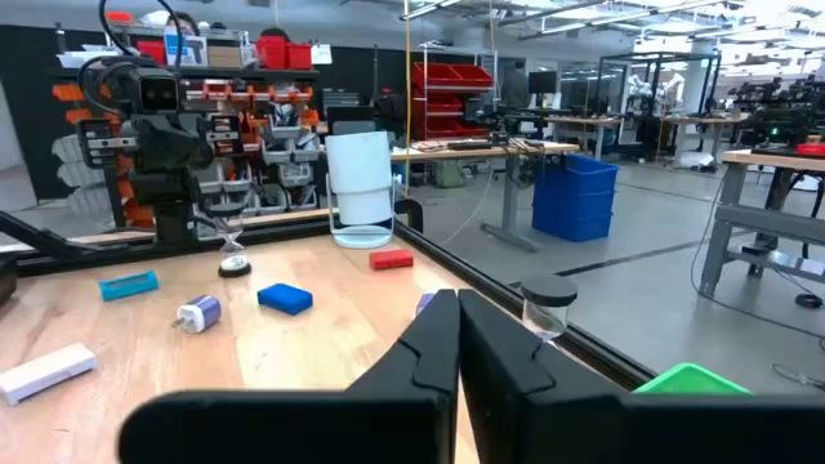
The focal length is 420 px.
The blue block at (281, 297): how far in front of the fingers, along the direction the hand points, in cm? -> Around 34.8 cm
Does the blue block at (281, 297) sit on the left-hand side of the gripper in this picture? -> Yes
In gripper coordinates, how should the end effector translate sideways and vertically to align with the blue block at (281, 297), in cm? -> Left 17.3 cm and down 19.4 cm
